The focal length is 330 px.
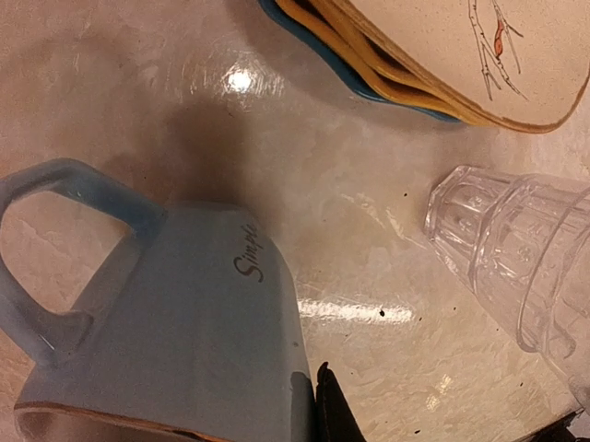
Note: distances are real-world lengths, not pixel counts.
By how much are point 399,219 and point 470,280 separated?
0.055 m

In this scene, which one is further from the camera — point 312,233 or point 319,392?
point 312,233

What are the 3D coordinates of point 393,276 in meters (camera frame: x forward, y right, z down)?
(0.193, 0.060, 0.034)

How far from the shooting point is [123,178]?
0.141 m

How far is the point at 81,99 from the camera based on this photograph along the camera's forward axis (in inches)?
4.89

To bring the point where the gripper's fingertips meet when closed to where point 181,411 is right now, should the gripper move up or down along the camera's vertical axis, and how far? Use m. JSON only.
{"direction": "up", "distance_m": 0.016}

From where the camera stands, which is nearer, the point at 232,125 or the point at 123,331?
the point at 123,331

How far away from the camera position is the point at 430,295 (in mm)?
206

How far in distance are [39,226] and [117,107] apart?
7.8 cm

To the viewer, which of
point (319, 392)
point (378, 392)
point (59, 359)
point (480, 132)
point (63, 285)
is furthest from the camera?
point (378, 392)

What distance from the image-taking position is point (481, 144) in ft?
0.580

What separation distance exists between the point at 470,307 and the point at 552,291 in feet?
0.474

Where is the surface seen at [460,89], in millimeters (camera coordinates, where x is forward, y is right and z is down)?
(87, 51, -41)

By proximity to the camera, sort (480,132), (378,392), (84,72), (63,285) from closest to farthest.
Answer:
1. (84,72)
2. (63,285)
3. (480,132)
4. (378,392)

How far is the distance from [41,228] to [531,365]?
1.558 feet

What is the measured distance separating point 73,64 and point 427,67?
0.151 metres

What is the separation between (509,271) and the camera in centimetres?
11.1

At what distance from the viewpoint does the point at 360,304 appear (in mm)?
194

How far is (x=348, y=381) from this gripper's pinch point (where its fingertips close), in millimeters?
144

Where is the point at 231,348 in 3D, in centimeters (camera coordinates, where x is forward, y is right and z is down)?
(7.0, -1.5, 2.9)

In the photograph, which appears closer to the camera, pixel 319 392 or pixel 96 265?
pixel 319 392

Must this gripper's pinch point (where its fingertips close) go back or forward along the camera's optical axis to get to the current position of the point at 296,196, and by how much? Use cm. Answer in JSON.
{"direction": "forward", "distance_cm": 6.9}

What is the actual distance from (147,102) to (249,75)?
4.9 centimetres

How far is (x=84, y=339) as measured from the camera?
5.9 cm

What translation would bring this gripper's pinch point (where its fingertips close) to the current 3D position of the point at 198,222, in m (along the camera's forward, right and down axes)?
(0.032, -0.040, -0.051)

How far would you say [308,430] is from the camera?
0.066 meters

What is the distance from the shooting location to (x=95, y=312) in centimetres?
6.8
